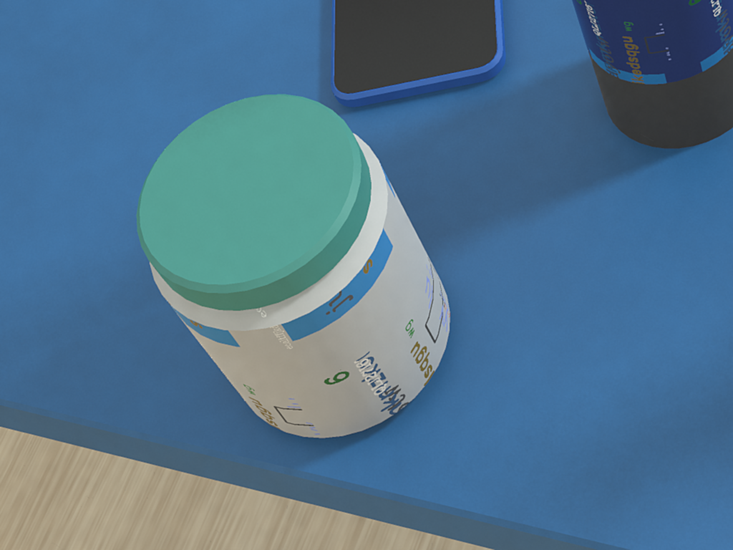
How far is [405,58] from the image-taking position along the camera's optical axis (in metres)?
0.690

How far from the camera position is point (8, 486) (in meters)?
1.750

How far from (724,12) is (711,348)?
4.62 inches

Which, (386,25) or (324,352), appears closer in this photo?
(324,352)

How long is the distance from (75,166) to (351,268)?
0.738 ft

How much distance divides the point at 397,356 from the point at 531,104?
0.456 feet

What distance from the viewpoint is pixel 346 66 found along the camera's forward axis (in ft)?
2.290

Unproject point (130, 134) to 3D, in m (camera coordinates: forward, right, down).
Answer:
(0.728, -0.102, -0.061)

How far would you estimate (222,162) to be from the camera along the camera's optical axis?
0.560m

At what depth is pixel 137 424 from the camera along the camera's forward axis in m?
0.644

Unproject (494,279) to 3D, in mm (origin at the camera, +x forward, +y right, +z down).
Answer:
(629, 48, 2)

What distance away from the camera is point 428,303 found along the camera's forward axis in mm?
594

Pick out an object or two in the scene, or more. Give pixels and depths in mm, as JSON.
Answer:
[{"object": "jar", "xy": [294, 265], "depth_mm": 529}]

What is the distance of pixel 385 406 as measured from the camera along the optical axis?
1.962 ft

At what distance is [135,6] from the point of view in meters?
0.770

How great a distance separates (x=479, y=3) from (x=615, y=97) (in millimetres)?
94

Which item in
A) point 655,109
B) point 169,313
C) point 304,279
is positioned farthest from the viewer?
point 169,313
